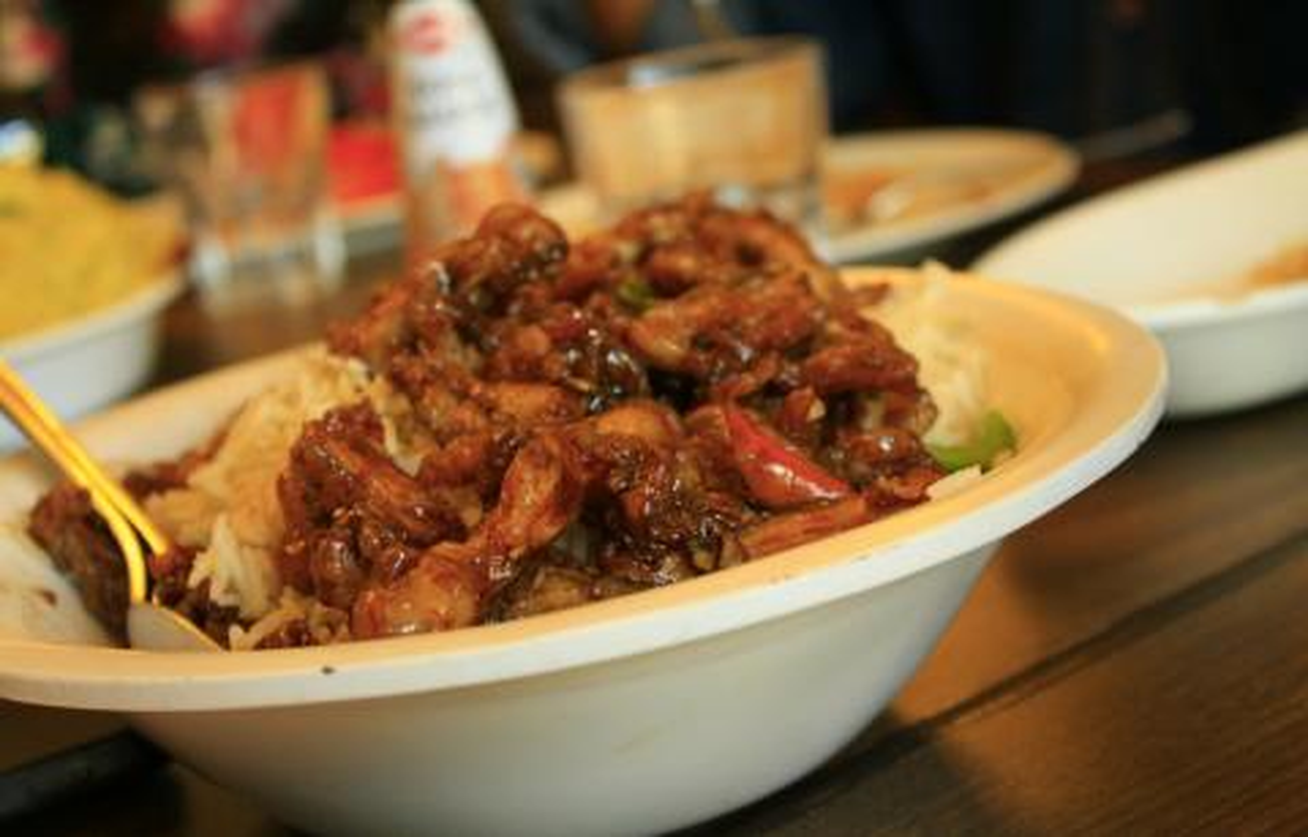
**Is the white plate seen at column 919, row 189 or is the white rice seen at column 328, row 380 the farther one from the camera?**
The white plate

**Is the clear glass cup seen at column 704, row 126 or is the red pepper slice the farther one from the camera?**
The clear glass cup

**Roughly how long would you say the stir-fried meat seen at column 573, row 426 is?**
0.157 meters

